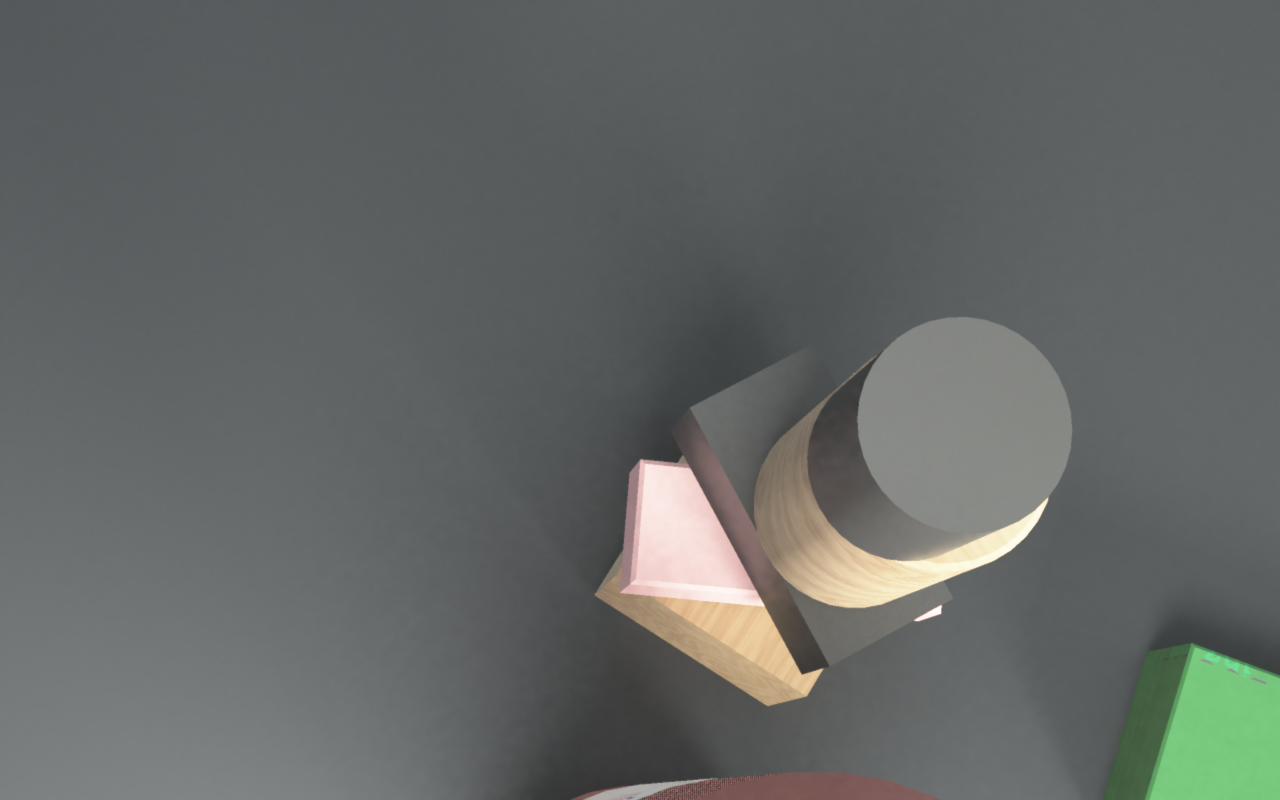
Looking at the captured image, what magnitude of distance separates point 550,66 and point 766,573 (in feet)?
0.573

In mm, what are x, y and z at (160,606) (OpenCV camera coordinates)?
(-118, 51, 568)

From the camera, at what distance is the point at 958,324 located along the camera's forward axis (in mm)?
369

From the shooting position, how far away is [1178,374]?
0.610 meters

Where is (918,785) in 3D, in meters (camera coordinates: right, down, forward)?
(0.070, 0.097, 0.583)

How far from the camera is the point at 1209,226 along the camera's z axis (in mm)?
618

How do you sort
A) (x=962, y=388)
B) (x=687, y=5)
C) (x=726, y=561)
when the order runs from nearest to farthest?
(x=962, y=388) < (x=726, y=561) < (x=687, y=5)

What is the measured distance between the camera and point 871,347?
0.601 meters

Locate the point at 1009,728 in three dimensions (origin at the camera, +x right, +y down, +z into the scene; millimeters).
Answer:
(94, 84, 588)

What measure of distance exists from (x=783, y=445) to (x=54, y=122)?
0.231m

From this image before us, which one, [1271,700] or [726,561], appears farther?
[1271,700]

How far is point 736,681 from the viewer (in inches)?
22.62

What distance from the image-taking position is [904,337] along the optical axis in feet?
1.207

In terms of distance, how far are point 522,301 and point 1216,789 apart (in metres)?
0.210

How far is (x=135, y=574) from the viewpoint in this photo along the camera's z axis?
569mm

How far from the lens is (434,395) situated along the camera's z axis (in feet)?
1.921

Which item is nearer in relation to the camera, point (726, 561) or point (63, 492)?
point (726, 561)

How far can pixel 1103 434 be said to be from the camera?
60.5cm

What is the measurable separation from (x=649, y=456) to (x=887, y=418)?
22.7 centimetres

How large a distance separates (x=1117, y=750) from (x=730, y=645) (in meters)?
0.121

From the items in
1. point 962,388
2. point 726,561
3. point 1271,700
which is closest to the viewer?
point 962,388

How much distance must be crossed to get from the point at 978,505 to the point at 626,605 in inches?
8.33

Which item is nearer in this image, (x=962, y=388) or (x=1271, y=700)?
(x=962, y=388)
